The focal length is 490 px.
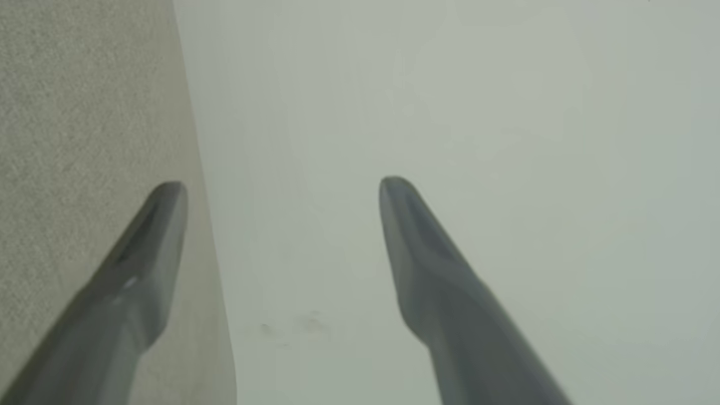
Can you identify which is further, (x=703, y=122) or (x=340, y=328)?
(x=340, y=328)

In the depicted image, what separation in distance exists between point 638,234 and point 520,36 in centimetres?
42.8

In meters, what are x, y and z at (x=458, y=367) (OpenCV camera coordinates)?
(0.014, 0.023, 0.074)

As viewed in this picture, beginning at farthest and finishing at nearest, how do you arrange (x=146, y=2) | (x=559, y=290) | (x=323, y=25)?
(x=559, y=290) → (x=323, y=25) → (x=146, y=2)

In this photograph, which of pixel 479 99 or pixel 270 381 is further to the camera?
pixel 270 381

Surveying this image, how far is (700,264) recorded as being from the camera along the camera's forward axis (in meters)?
0.903

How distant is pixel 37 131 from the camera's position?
0.184m

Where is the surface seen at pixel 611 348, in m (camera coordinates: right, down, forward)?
(0.493, 0.286, 1.040)

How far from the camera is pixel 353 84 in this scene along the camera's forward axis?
0.645 meters

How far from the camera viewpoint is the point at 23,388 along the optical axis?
59 millimetres

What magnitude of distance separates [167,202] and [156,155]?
245 mm

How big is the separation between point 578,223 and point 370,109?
0.403 metres

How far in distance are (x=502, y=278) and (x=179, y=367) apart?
0.650m

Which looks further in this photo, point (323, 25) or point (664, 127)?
point (664, 127)

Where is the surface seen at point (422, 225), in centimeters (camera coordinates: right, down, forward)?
(1.1, 0.4, 9.4)

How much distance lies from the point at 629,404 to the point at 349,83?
98.9 cm

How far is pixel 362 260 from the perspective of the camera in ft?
2.811

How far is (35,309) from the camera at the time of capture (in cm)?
19.1

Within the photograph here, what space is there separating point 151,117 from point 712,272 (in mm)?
982

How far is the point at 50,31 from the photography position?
18.9 centimetres

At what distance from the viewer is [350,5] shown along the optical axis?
578 millimetres

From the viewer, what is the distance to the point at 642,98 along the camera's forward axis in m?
0.693

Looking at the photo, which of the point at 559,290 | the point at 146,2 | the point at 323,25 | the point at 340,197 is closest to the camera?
the point at 146,2
